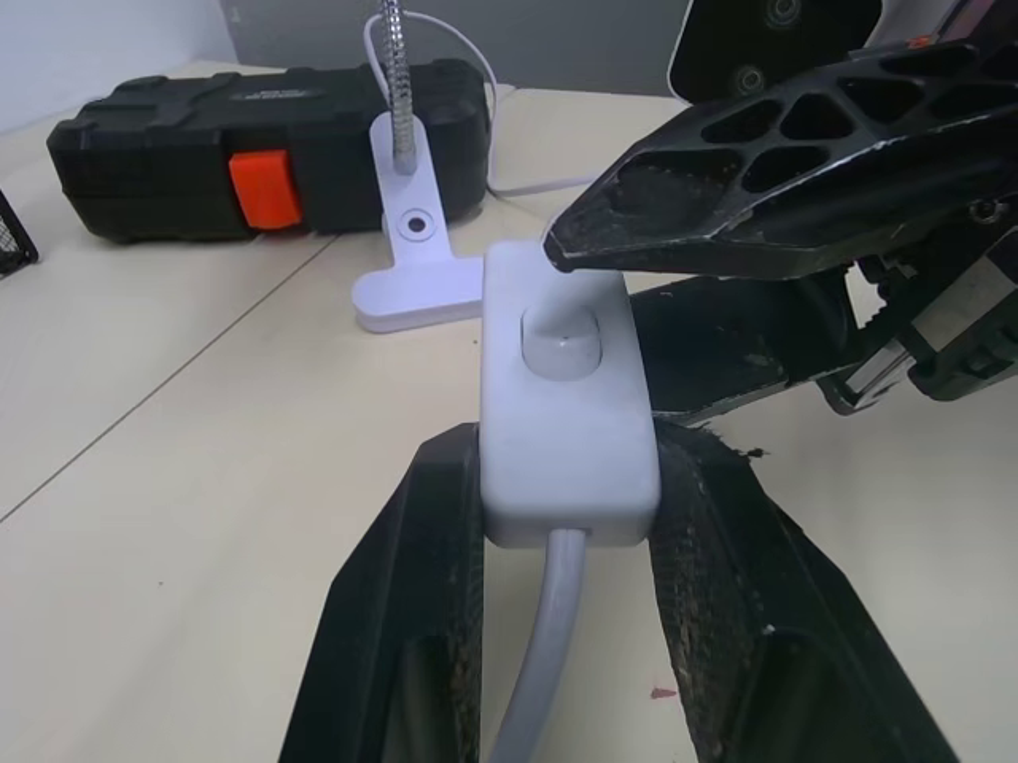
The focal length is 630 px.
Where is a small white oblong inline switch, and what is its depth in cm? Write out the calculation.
Pixel: (560, 337)
Edges: (522, 343), (600, 343)
Size in pixels = 600 - 522 = 78 px
Actual size ≈ 1.1 cm
Distance = focal length · actual size / size in pixels = 630 · 1.1 / 78 = 8.9 cm
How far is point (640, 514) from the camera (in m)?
0.081
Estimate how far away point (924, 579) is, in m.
0.181
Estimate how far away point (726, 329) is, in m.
0.127
